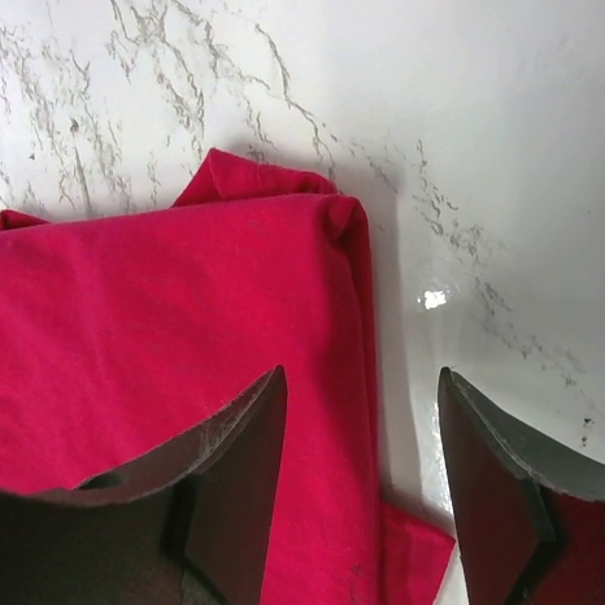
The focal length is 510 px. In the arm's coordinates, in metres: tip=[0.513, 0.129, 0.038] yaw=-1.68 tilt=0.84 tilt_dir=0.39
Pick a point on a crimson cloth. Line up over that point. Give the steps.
Crimson cloth: pixel (126, 325)
Spot straight below the gripper: (371, 378)
Error right in the image ≈ -0.101 m
Error up in the image ≈ 0.010 m
Image right, in the arm's axes = (cos(yaw), sin(yaw)) = (cos(-1.68), sin(-1.68)) = (-0.109, -0.994)
Image up, in the arm's axes = (-sin(yaw), cos(yaw)) = (0.994, -0.109)
Move = error right × image right + error up × image up = -0.101 × (-0.109, -0.994) + 0.010 × (0.994, -0.109) = (0.021, 0.099) m
New position = tip + move = (0.513, 0.129) + (0.021, 0.099) = (0.534, 0.228) m
Length of the move = √(0.021² + 0.099²) = 0.101 m
Lined up before moving (within 0.02 m)? 0.101 ≥ 0.02, so no
